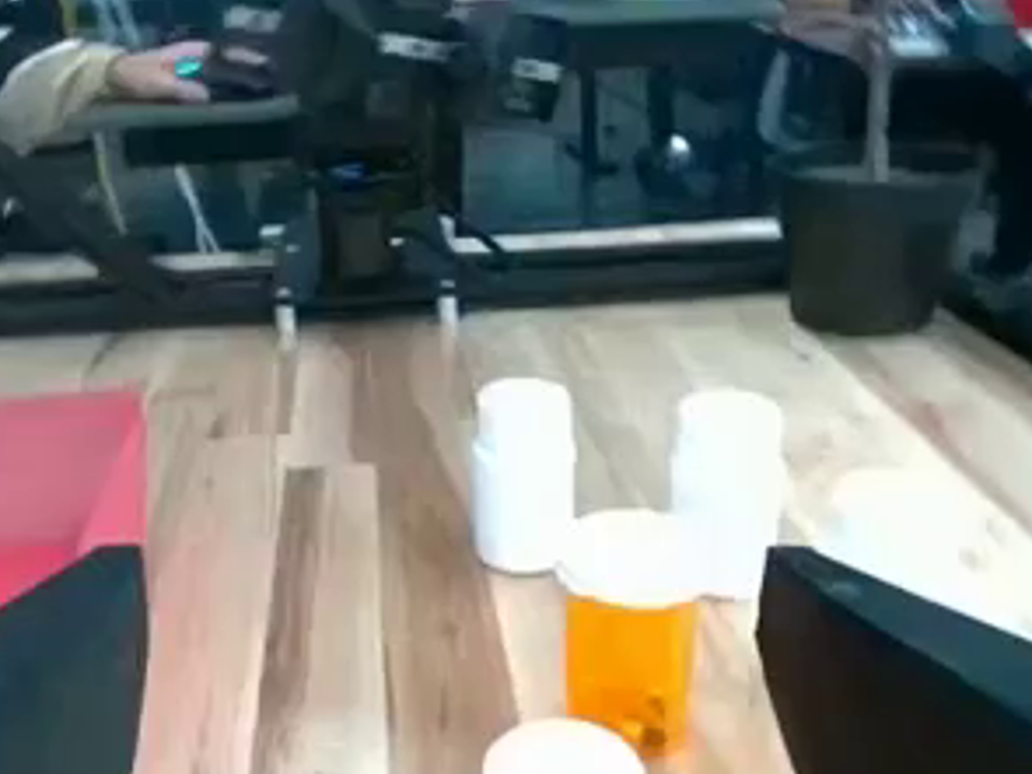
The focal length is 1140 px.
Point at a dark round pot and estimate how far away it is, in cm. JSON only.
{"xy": [869, 229], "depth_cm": 65.3}
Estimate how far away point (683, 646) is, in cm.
34.0
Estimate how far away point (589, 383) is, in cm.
63.8
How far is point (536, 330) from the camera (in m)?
0.725
